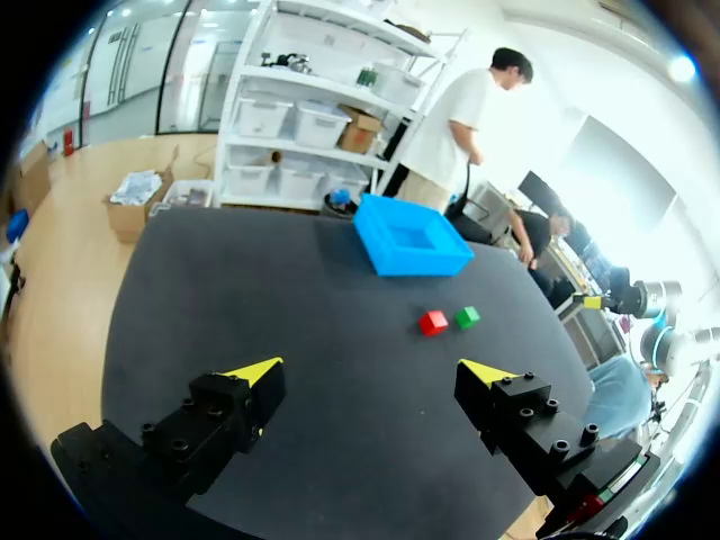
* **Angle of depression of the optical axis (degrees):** 41°
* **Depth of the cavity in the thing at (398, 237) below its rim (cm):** 6.8 cm
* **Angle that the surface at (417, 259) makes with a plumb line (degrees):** 4°
